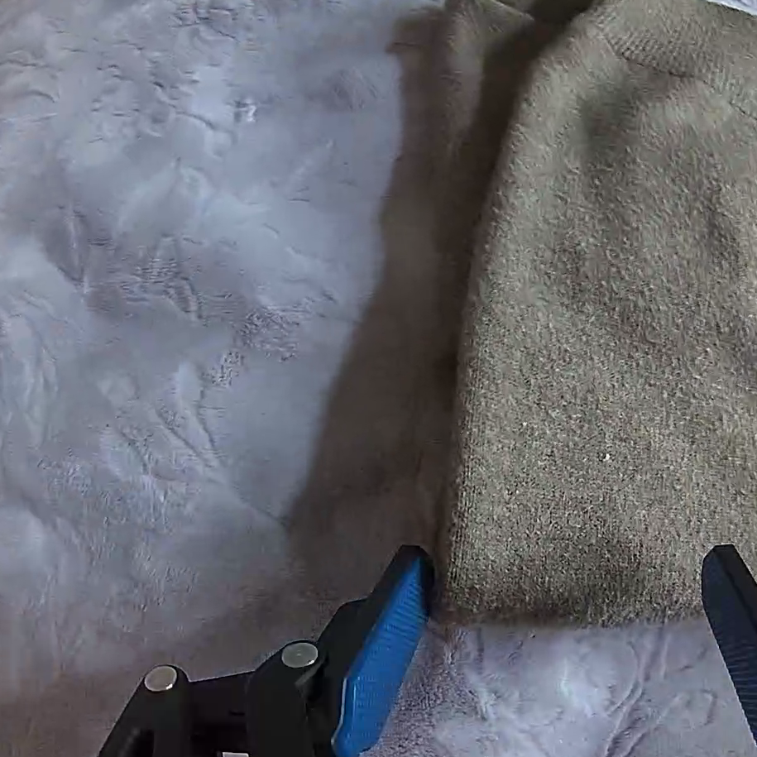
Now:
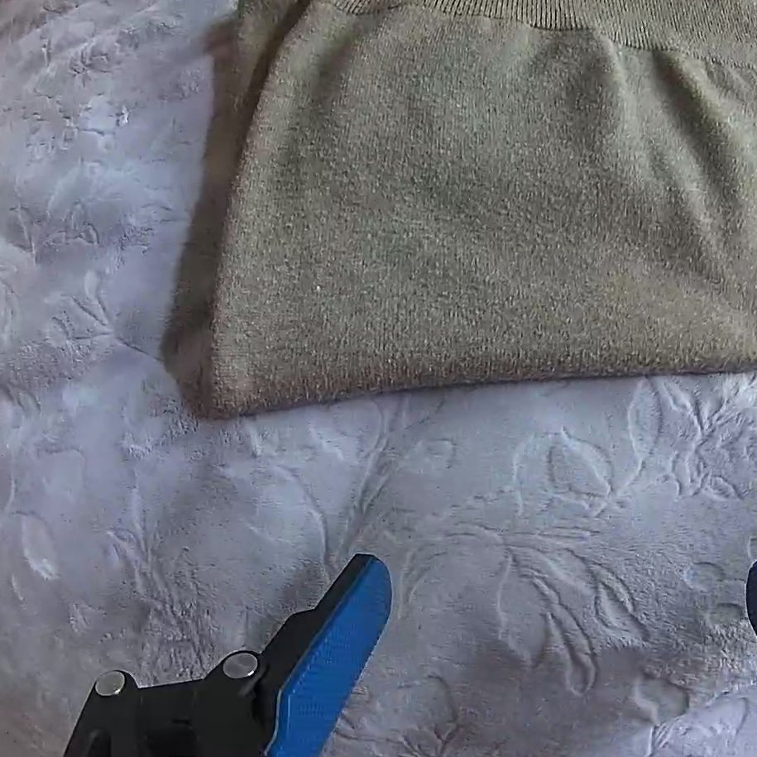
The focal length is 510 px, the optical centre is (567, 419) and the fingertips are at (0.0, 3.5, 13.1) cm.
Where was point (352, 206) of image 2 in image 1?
[646, 345]
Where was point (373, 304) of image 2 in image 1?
[673, 495]
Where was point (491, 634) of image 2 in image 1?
out of view
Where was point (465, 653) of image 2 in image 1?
out of view
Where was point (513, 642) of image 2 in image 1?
out of view
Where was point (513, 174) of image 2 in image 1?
out of view
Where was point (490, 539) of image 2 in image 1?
out of view
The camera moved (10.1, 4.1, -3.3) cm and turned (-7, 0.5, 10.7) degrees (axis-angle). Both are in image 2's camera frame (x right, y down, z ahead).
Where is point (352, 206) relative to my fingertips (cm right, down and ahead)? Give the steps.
Match in image 1: (646, 345)
Lens distortion: too large to triangulate
Depth ≈ 17.6 cm
Right of the camera ≈ -8.5 cm
Down from the camera ≈ -8.4 cm
Offset = (right, down, depth) − fingertips = (-8.5, -8.4, 17.6) − (0.0, 3.5, 13.1) = (-8.5, -11.9, 4.5) cm
Would the fingertips close on that exact spot? no
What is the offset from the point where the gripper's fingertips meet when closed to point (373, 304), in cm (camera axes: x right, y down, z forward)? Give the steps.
Match in image 1: (673, 495)
Lens distortion: noticeable, but triangulation still works here
Without the rotation = (673, 495) rotated by (7, -0.5, -10.7) degrees = (674, 412)
Disparity in x = 674 − 373 = 301 px
Pixels from centre = 674 − 567 = 107 px
Depth = (focal length × move right − pixels from centre × move ahead) ÷ disparity = (510 × 10.1 − 107 × (-3.3)) ÷ 301 = (5151 − (-353.1)) ÷ 301 = 5504.1 ÷ 301 = 18.3 cm
Right of the camera ≈ -7.5 cm
Down from the camera ≈ -4.4 cm
Offset = (right, down, depth) − fingertips = (-7.5, -4.4, 18.3) − (0.0, 3.5, 13.1) = (-7.5, -7.9, 5.2) cm
Would the fingertips close on that exact spot? no
